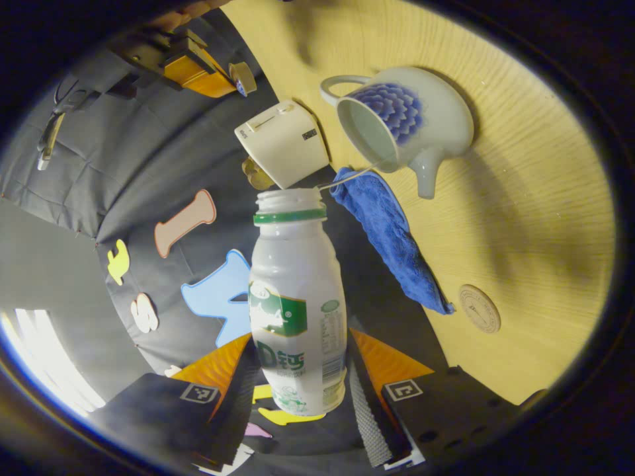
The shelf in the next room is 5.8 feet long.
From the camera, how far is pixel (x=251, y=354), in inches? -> Approximately 4.2 in
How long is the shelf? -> The shelf is 5.8 feet long.
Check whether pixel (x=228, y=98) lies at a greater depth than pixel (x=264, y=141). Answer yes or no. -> Yes
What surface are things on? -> Light wooden table and black cloth
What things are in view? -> Bottle, teapot, blue cloth, white box-shaped object, letter cutouts, wooden disc, gripper
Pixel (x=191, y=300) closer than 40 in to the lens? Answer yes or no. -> Yes
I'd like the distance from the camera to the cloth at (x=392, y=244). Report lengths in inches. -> Approximately 16.2 in
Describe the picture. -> A gripper holds a white bottle with a green ring above a wooden surface and black cloth, with a blue-patterned teapot, a blue cloth and colourful letter cutouts around it.
